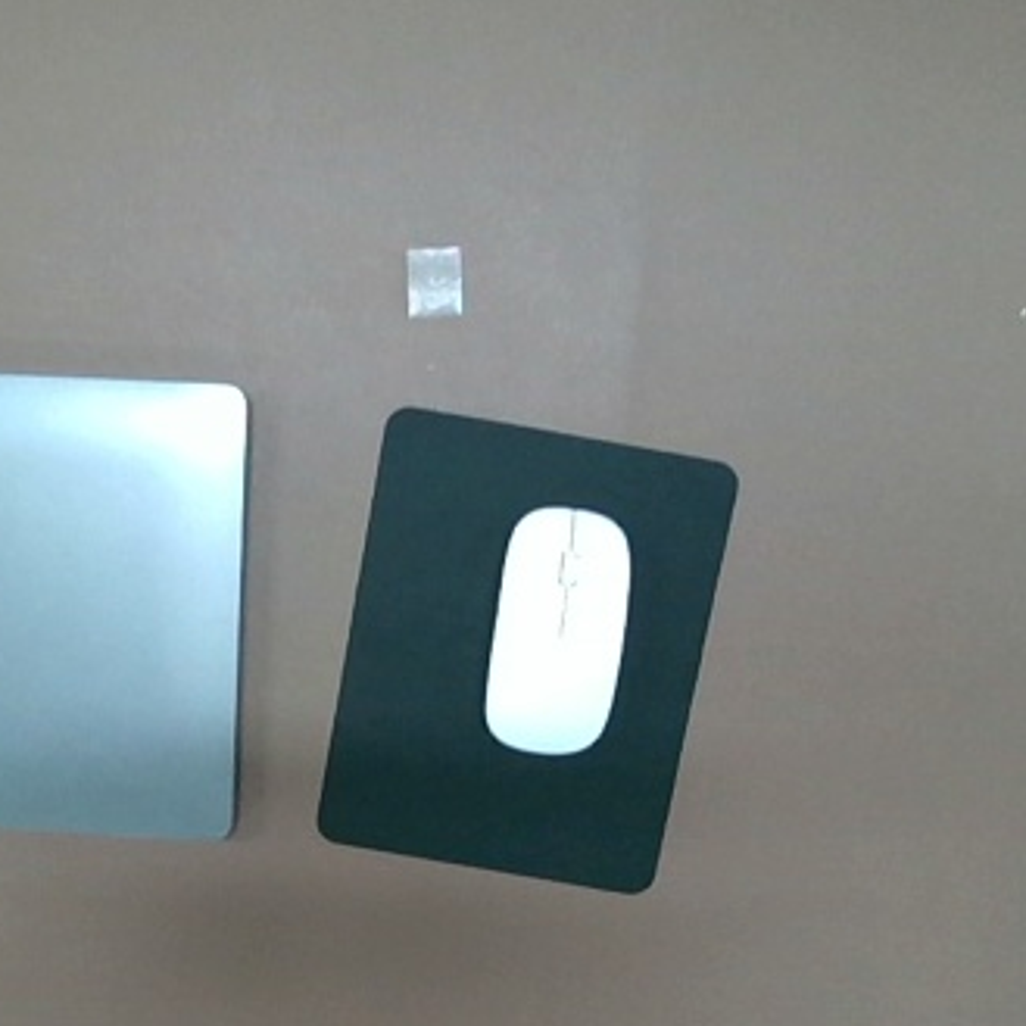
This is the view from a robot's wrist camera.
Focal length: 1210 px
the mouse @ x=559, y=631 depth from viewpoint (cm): 56.3
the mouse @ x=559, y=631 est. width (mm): 58
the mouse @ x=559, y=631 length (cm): 11.3
